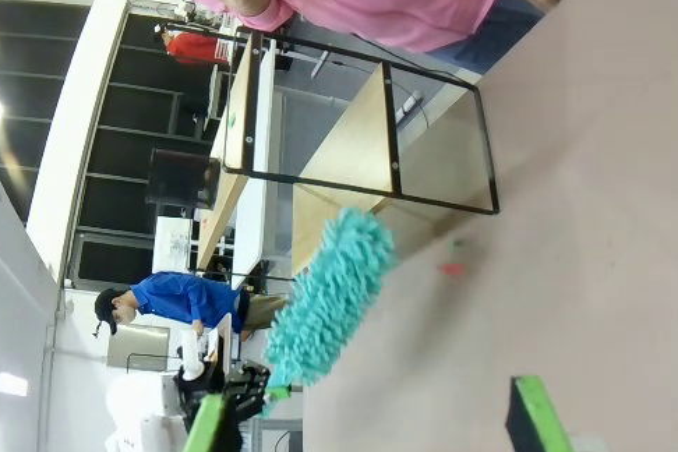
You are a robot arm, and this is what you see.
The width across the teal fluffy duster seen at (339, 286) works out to 9 centimeters.
